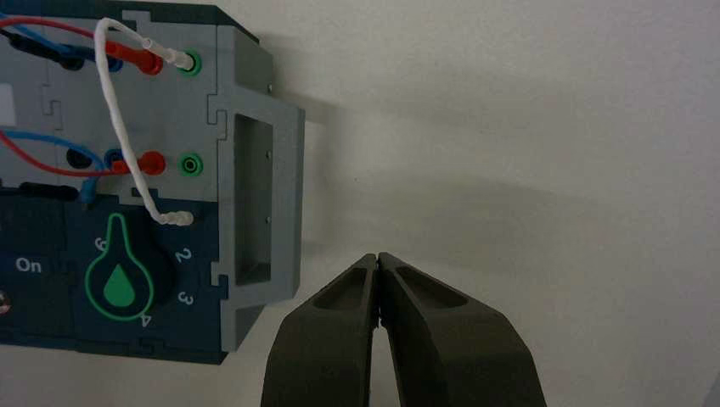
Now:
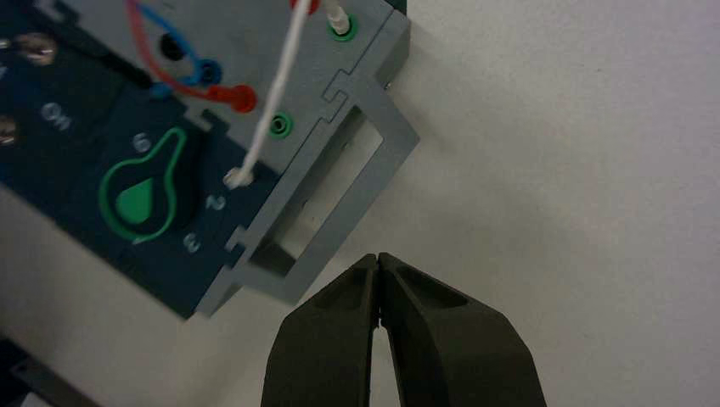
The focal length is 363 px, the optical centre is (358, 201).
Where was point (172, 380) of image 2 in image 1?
[57, 377]
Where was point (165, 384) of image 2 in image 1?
[53, 384]
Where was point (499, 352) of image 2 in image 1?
on the gripper
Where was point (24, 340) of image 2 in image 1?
out of view
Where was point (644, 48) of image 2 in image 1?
out of view
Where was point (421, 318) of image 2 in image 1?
on the gripper
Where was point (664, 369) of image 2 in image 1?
[427, 172]
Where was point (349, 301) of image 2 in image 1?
on the gripper
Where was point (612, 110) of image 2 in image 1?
out of view
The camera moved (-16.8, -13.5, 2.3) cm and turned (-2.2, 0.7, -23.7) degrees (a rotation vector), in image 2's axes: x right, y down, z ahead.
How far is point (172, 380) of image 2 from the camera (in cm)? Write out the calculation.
Same point in image 1: (57, 377)
Lens distortion: small
Without the rotation = (57, 377) rotated by (2.2, -0.7, 23.7) degrees = (10, 227)
Shift in x = 10 - 172 = -162 px
Pixels from centre = 10 - 358 = -348 px
Depth = (focal length * move right - pixels from centre * move ahead) / shift = (363 * (-16.8) - (-348) * 2.3) / (-162) = (-6098.4 - (-800.4)) / (-162) = -5298 / (-162) = 32.7 cm
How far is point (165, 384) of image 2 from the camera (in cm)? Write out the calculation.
Same point in image 1: (53, 384)
Lens distortion: small
Without the rotation = (53, 384) rotated by (2.2, -0.7, 23.7) degrees = (4, 231)
Shift in x = 4 - 165 = -161 px
Pixels from centre = 4 - 358 = -354 px
Depth = (focal length * move right - pixels from centre * move ahead) / shift = (363 * (-16.8) - (-354) * 2.3) / (-161) = (-6098.4 - (-814.2)) / (-161) = -5284.2 / (-161) = 32.8 cm
